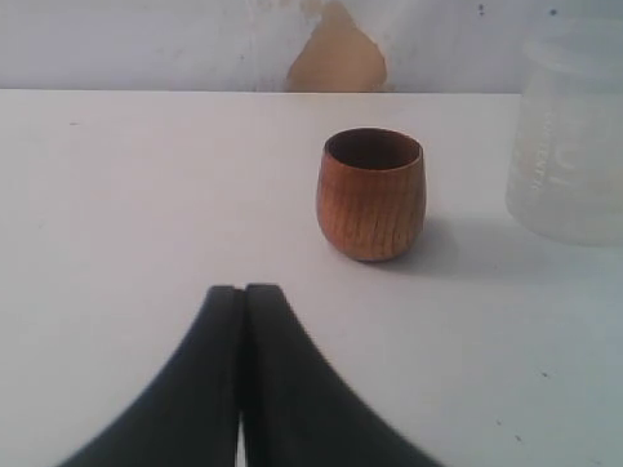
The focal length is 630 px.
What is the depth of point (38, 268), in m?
0.455
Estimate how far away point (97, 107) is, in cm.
71.4
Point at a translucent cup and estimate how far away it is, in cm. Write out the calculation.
Pixel: (583, 141)
Endpoints: (576, 19), (576, 243)
Apparent span = 243 - 19 = 224 px
True span ≈ 16.3 cm
Depth = focal length · true span / apparent span = 630 · 16.3 / 224 = 45.8 cm
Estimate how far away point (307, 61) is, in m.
0.717
